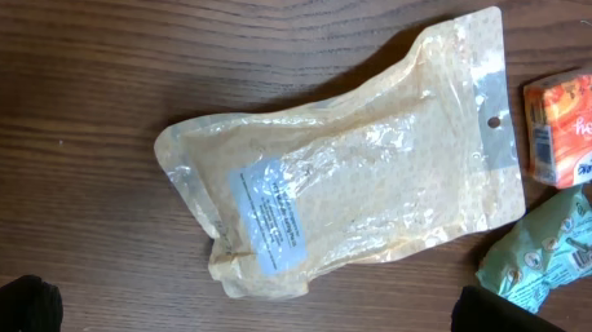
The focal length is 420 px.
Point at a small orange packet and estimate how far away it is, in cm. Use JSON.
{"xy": [574, 100], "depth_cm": 27.7}
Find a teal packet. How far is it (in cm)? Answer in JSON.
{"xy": [553, 251], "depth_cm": 28.9}
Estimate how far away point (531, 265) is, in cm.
29.1
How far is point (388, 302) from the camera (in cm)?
33.0
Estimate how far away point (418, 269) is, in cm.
32.6
